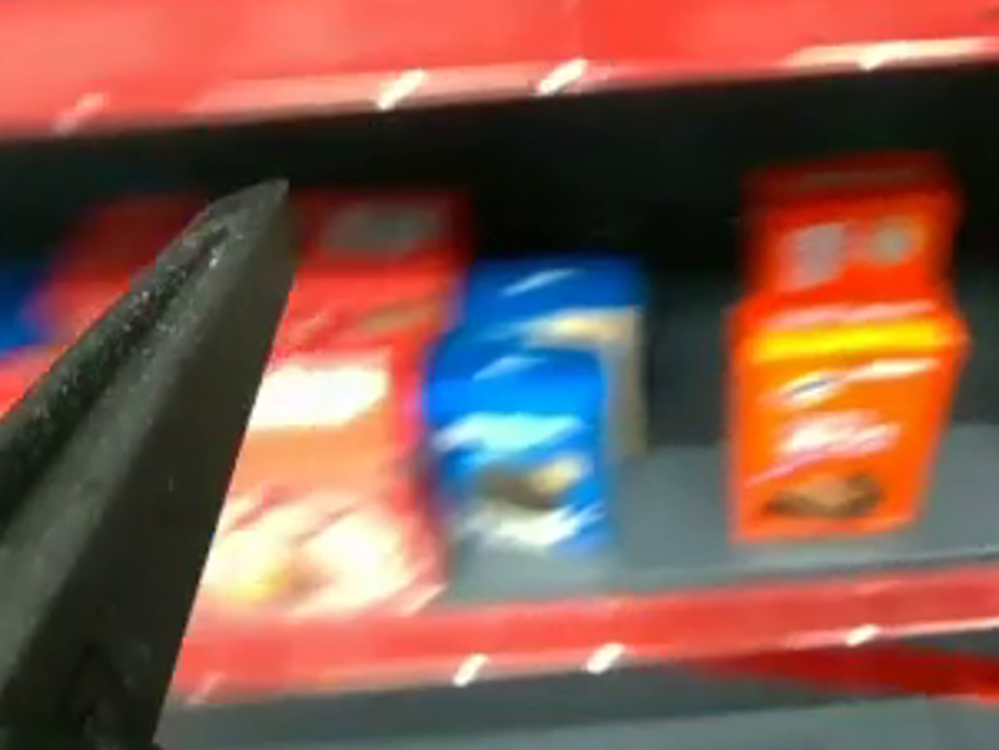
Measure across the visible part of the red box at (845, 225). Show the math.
Physical size: about 11.4 cm
Opposite edges: (751, 225), (954, 225)
Size in the image = 954 - 751 = 203 px
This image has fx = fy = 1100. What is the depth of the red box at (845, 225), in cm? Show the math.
Distance = focal length * physical size / size in the image = 1100 * 11.4 / 203 = 61.8 cm
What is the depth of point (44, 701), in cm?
7.1
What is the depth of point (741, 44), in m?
0.334
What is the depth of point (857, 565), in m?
0.634
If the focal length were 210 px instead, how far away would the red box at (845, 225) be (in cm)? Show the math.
Distance = focal length * physical size / size in the image = 210 * 11.4 / 203 = 11.8 cm
